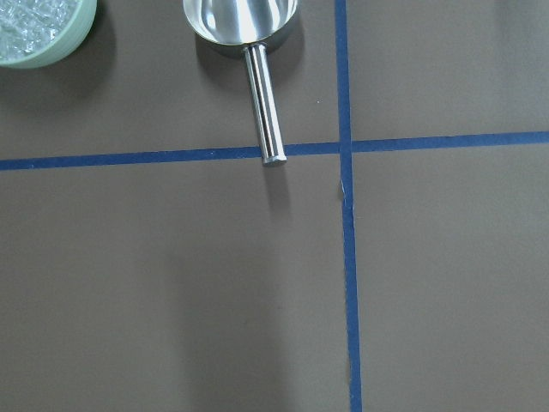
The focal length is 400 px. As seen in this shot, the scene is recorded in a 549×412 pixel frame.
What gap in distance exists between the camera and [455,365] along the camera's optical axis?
0.336 meters

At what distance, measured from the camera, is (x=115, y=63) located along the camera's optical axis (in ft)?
1.190

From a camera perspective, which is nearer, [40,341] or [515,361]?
[515,361]

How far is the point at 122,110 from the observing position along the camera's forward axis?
0.362m

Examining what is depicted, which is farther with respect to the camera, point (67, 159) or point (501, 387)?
point (67, 159)

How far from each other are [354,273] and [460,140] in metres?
0.145

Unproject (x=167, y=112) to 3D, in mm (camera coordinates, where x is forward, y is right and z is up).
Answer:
(358, -97, 83)

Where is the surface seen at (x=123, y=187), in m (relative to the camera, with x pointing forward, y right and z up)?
(0.360, -0.138, 0.016)

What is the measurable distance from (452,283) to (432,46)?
0.204 meters

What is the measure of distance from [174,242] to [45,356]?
16.1cm

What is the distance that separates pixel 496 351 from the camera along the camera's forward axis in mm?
334

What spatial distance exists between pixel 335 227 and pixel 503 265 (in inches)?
5.68

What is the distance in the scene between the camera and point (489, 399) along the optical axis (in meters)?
0.333

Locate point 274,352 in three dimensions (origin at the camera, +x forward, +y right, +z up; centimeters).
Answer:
(34.8, -0.1, -12.9)

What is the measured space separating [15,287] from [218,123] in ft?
0.795

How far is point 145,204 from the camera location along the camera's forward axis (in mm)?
359

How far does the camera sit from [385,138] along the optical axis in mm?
343

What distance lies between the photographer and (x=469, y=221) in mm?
337

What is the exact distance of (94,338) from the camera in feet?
1.181

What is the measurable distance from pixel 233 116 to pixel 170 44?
3.48 inches
